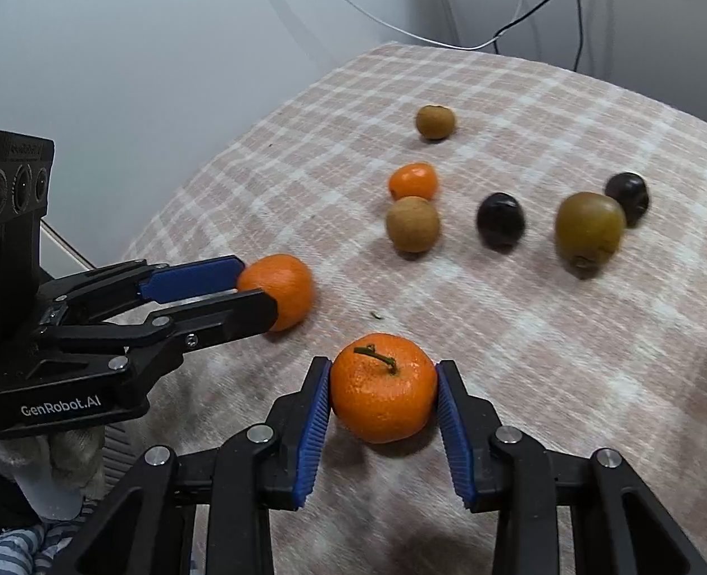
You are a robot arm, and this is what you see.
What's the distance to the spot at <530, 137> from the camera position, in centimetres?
18.5 cm

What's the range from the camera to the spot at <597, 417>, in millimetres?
95 mm

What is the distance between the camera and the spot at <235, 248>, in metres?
0.226 m

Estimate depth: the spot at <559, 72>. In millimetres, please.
213 mm

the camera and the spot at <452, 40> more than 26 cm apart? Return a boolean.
True

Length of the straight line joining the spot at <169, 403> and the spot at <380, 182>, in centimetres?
18.6 cm

